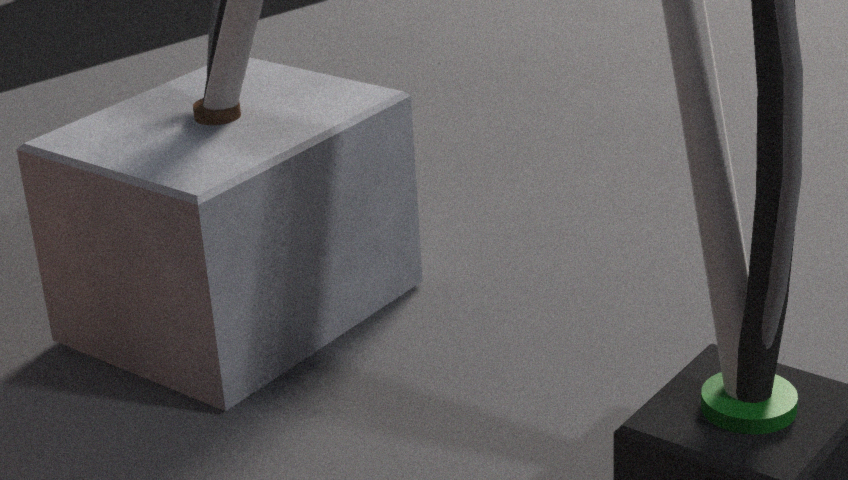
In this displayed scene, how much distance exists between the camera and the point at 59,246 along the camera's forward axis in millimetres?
524

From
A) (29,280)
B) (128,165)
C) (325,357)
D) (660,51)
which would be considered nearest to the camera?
(128,165)

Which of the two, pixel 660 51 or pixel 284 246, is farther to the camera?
pixel 660 51

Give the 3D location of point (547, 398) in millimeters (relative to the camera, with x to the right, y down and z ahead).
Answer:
(42, 53, 501)

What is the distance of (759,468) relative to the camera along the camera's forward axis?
40.7 centimetres

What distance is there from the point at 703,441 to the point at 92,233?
8.65 inches

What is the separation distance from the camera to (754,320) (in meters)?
0.42

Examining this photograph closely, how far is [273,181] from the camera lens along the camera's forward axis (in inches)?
19.42

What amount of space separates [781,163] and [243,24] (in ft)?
0.64

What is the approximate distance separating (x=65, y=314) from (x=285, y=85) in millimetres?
116

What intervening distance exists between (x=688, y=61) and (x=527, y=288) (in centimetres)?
16.5

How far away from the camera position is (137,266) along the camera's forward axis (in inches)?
19.69

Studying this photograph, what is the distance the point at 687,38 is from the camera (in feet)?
1.40

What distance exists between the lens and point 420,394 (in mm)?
507

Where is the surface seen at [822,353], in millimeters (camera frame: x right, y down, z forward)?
(138, 39, 517)

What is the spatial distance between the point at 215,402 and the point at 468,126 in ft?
0.86

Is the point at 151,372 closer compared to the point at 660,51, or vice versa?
the point at 151,372

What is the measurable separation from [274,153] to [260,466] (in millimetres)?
103

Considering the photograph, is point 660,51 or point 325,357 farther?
point 660,51

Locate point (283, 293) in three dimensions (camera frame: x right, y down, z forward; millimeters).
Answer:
(-48, 18, 511)

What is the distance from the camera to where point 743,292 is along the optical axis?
428 mm

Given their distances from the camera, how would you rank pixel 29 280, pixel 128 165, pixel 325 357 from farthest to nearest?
pixel 29 280
pixel 325 357
pixel 128 165

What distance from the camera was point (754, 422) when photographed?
42.0 centimetres
